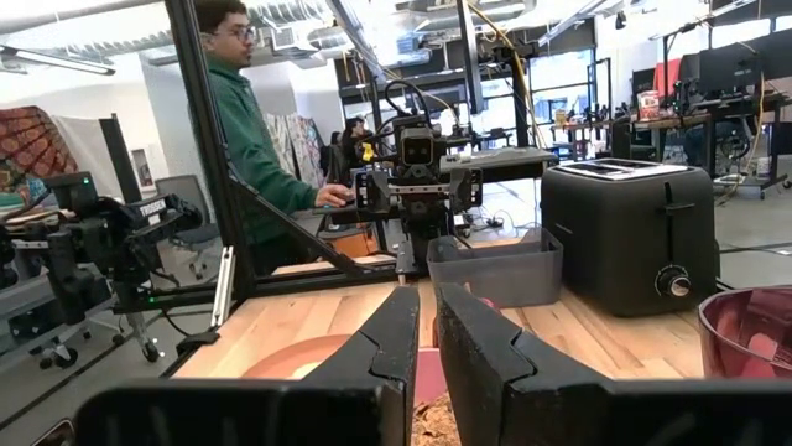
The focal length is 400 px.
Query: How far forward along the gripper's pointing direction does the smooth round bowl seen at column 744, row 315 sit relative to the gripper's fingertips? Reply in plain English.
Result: 18.4 centimetres more.
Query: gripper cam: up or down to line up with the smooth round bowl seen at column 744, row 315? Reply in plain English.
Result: Down in the wrist-cam view.
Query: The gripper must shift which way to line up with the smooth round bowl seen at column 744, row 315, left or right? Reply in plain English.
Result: That's right.
